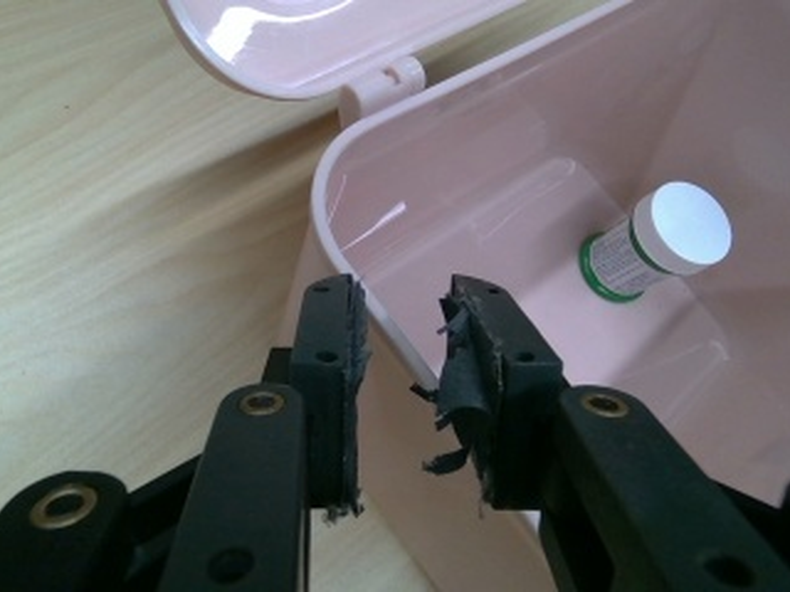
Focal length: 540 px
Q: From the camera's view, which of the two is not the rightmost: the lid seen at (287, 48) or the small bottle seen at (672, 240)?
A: The lid.
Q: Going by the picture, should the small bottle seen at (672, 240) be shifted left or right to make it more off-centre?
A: Right.
